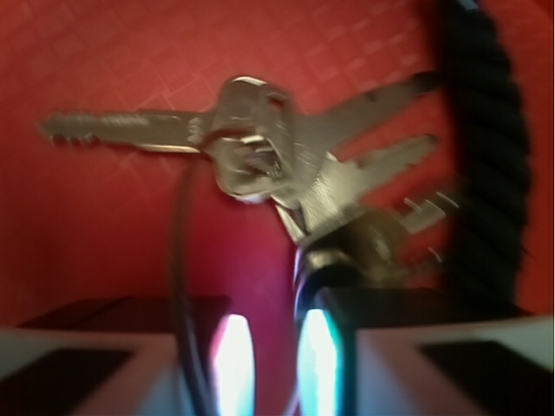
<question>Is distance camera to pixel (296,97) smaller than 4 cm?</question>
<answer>No.</answer>
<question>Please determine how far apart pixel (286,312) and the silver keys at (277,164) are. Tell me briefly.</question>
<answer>approx 3.6 cm</answer>
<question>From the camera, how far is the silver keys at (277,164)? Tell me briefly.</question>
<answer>Depth: 6.7 cm.</answer>
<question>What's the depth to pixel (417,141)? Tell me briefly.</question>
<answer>Roughly 7.6 cm from the viewpoint.</answer>
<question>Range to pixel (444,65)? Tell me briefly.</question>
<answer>About 7.5 cm.</answer>
